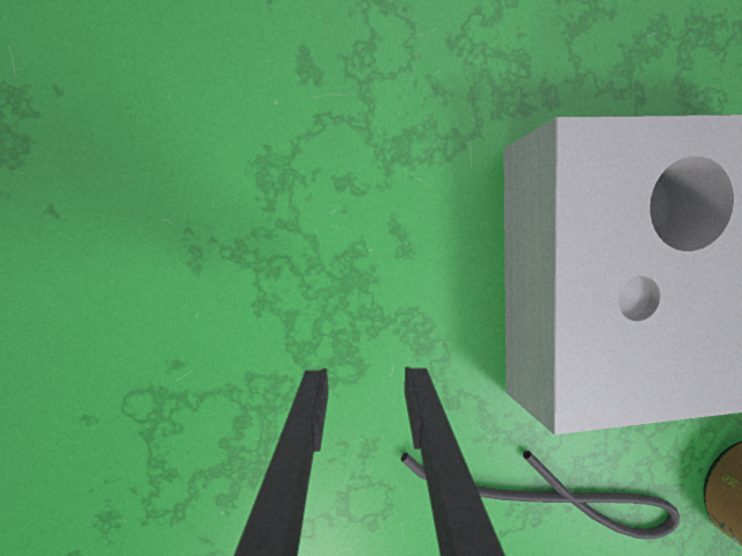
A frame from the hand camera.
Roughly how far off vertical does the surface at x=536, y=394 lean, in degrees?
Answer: approximately 0 deg
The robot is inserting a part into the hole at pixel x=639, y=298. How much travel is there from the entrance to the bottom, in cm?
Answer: approximately 0.6 cm
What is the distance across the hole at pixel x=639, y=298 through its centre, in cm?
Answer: approximately 2.5 cm
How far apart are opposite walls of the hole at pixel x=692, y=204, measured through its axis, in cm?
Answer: approximately 5.1 cm
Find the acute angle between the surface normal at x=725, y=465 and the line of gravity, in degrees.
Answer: approximately 88 deg
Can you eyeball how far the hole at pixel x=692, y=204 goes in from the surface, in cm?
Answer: approximately 3.4 cm
